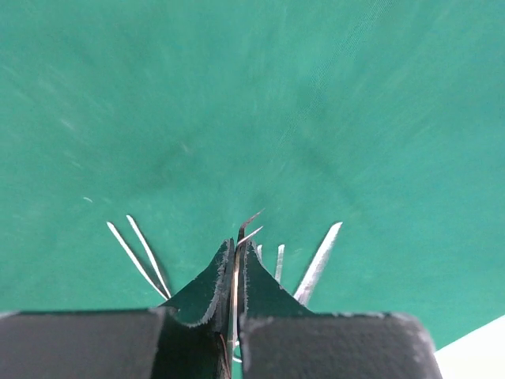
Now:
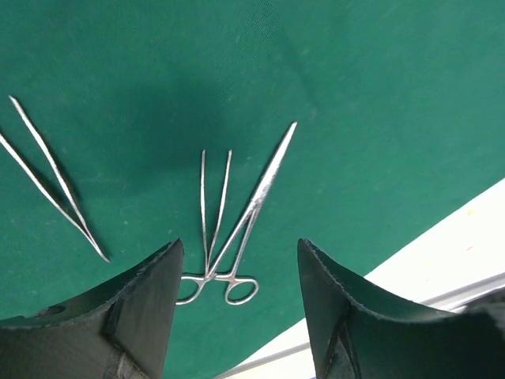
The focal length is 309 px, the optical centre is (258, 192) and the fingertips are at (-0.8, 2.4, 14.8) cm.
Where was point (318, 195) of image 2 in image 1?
[368, 280]
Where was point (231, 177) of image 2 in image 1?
[284, 264]
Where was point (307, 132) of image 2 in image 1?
[351, 230]
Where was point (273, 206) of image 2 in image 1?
[325, 288]
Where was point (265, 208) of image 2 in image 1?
[317, 290]
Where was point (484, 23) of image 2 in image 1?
out of view
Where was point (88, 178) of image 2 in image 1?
[174, 264]
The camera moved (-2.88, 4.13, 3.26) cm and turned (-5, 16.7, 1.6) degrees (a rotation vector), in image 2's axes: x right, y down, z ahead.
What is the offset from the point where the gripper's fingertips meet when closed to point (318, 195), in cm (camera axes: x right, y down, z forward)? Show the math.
In image 1: (368, 280)
Lens distortion: small
With the camera's turn undone = (368, 280) rotated by (5, -16.7, -1.6) degrees = (274, 246)
Disparity in y = 246 - 195 = 51 px
Pixels from centre = 246 - 192 = 54 px
Depth = (focal length · move down - pixels from centre · move ahead) / disparity = (309 · 4.13 - 54 · 3.26) / 51 = (1276.17 - 176.04) / 51 = 1100.13 / 51 = 21.6 cm
Right of the camera = (x - centre x) · depth / focal length = (318 - 258) · 21.6 / 309 = 4.2 cm
Down from the camera = (y - centre y) · depth / focal length = (195 - 192) · 21.6 / 309 = 0.2 cm
From the fingertips = (right, down, depth) - fingertips = (4.2, 0.2, 21.6) - (-0.8, 2.4, 14.8) = (5.0, -2.2, 6.8) cm
Between the fingers? no
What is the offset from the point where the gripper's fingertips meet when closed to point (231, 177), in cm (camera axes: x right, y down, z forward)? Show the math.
In image 1: (284, 264)
Lens distortion: small
With the camera's turn undone = (284, 264) rotated by (5, -16.7, -1.6) degrees = (195, 237)
Disparity in y = 237 - 177 = 60 px
Pixels from centre = 237 - 192 = 45 px
Depth = (focal length · move down - pixels from centre · move ahead) / disparity = (309 · 4.13 - 45 · 3.26) / 60 = (1276.17 - 146.7) / 60 = 1129.47 / 60 = 18.8 cm
Right of the camera = (x - centre x) · depth / focal length = (231 - 258) · 18.8 / 309 = -1.6 cm
Down from the camera = (y - centre y) · depth / focal length = (177 - 192) · 18.8 / 309 = -0.9 cm
From the fingertips = (right, down, depth) - fingertips = (-1.6, -0.9, 18.8) - (-0.8, 2.4, 14.8) = (-0.8, -3.3, 4.0) cm
Between the fingers? no
